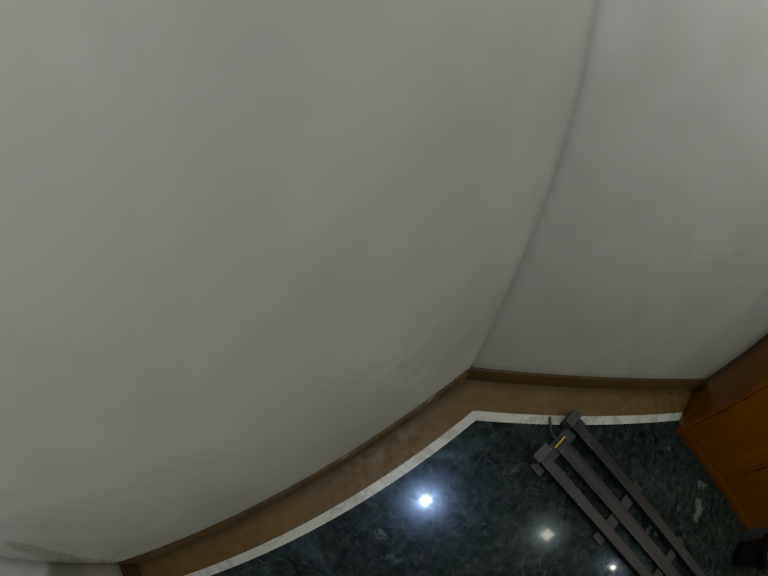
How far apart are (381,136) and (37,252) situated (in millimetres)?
259

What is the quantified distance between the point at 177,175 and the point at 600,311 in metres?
0.903

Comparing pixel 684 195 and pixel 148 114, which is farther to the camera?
pixel 684 195

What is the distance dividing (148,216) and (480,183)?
33.3cm

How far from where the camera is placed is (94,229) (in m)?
0.134

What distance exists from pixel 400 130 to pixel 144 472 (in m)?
0.561

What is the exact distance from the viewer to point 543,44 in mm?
238

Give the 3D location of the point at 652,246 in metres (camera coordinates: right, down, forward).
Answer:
(0.572, -0.088, 0.504)

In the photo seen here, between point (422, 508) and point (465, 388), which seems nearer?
point (422, 508)

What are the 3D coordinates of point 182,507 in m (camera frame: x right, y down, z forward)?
(-0.462, 0.504, 0.503)

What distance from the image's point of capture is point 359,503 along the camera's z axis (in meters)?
0.909

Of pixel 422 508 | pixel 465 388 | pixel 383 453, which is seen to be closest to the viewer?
pixel 422 508

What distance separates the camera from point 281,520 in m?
0.863

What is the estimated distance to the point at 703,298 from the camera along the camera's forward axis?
568 mm

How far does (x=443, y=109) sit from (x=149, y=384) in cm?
37.3

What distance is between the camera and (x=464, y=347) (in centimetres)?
83.2

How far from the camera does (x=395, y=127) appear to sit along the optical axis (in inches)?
8.97

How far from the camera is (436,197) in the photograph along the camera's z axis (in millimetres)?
320

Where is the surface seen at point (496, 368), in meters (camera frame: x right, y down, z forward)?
(0.407, 0.291, 1.077)

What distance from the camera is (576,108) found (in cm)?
35.4

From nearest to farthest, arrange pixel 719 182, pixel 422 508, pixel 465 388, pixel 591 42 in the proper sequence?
pixel 591 42 → pixel 719 182 → pixel 422 508 → pixel 465 388

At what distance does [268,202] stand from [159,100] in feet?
0.348

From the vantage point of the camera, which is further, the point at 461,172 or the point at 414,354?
the point at 414,354
